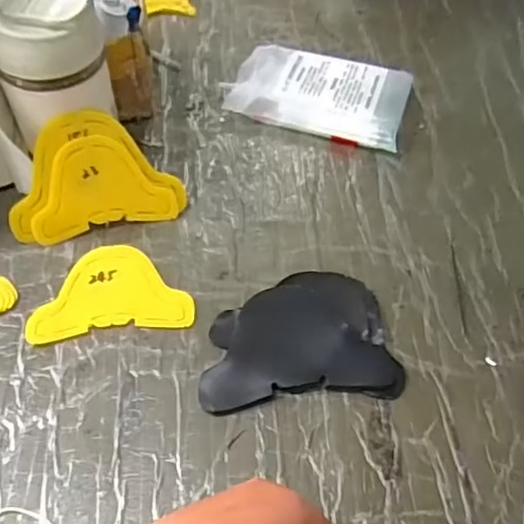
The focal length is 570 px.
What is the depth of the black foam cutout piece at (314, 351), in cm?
44.9
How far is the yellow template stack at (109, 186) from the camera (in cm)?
47.8
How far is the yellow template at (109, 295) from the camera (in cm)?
46.9
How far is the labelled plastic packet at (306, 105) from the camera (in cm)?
58.7
